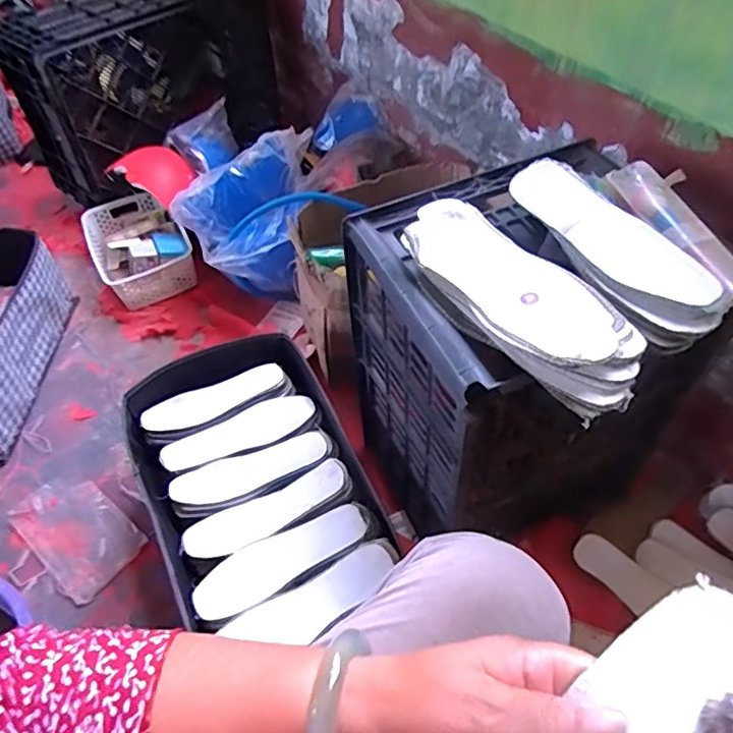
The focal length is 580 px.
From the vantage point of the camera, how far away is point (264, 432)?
0.879 metres

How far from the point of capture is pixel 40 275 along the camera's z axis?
109.9cm

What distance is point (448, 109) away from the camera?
1.085 m

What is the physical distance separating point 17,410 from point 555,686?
3.454 ft

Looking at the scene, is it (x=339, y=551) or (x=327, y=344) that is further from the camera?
(x=327, y=344)

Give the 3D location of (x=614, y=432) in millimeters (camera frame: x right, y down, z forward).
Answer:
(305, 81, 718)

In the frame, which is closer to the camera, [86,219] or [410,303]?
[410,303]

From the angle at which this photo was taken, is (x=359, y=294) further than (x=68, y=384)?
No

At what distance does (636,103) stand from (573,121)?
11.0cm

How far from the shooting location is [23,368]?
1.068 meters

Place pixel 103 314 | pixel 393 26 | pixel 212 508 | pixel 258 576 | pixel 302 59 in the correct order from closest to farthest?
pixel 258 576, pixel 212 508, pixel 393 26, pixel 103 314, pixel 302 59

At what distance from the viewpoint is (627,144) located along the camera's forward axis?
0.776 metres

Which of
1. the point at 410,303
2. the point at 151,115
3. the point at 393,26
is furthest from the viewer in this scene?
the point at 151,115

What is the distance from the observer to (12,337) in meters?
1.031

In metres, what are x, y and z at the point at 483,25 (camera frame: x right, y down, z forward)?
(0.181, -0.529, 0.907)

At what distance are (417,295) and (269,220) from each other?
1.972 feet

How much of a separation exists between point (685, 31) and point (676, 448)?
0.573m

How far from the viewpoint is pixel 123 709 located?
28.7cm

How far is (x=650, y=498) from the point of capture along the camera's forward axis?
0.936 m

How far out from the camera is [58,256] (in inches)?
55.33

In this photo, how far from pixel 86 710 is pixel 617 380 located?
0.413 meters

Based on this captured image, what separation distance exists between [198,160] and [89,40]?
30.3 cm

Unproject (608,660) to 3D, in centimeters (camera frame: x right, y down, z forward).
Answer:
(10.6, 12.9, 25.7)
